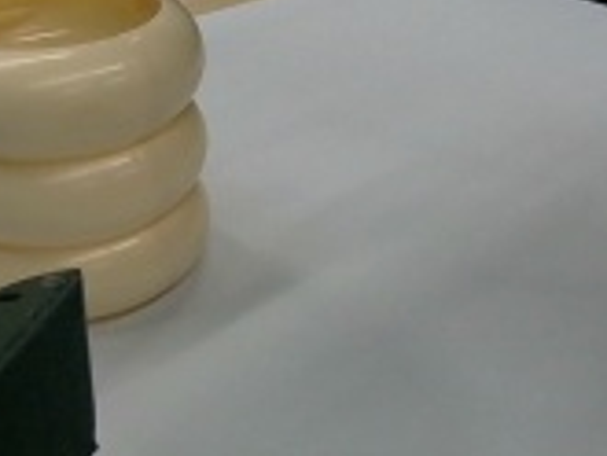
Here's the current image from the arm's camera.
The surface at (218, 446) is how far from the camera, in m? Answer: 0.239
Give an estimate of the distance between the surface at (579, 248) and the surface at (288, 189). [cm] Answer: 13.1
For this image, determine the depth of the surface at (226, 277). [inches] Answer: 12.3
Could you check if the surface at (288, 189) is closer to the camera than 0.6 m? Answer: Yes.
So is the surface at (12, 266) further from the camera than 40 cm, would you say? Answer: No.
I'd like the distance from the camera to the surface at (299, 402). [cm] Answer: 25.7
